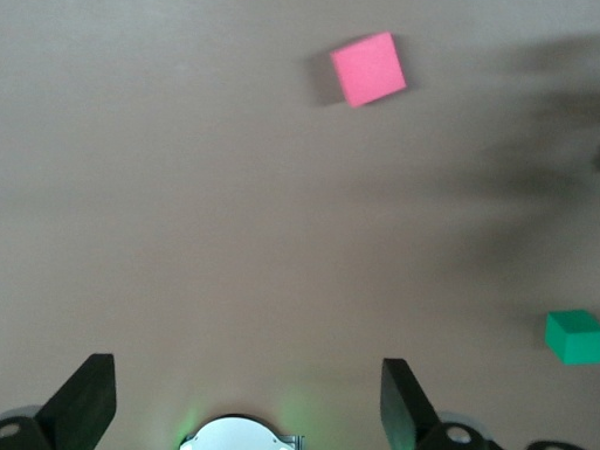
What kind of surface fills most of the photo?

A plain, smooth, greyish-brown surface

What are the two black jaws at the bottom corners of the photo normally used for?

Gripping and picking up objects

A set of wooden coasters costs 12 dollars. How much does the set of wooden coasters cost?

The set of wooden coasters costs 12 dollars.

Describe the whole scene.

A pink block and a green block sit on a plain greyish-brown surface, with the pink one near the top and the green one at the right edge. Two black gripper jaws and a rounded white part show along the bottom. Soft shadows fall across the right side.

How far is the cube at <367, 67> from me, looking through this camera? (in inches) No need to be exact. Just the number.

18

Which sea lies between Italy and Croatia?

The Adriatic Sea

